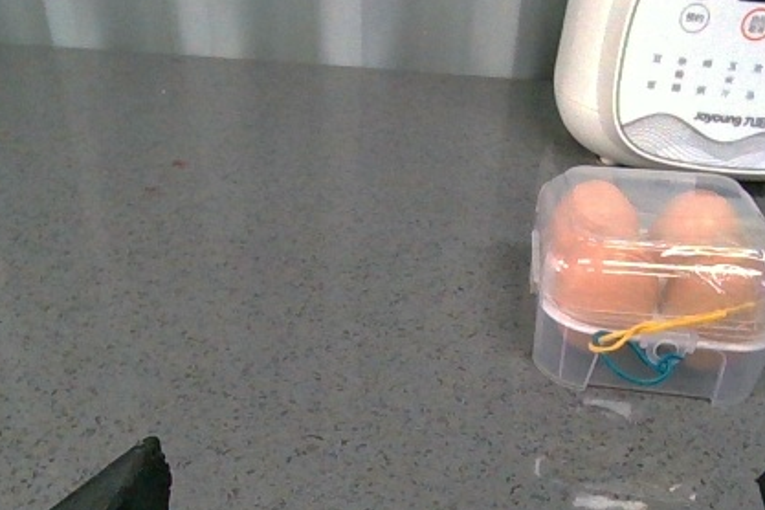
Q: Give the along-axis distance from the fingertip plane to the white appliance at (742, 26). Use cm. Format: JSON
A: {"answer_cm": 39.0}
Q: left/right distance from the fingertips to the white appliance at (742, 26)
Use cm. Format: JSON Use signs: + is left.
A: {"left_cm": -19.8}
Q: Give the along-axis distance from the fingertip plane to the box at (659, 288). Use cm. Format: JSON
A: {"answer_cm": 17.8}
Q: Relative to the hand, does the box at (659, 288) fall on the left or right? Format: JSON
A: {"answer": "right"}
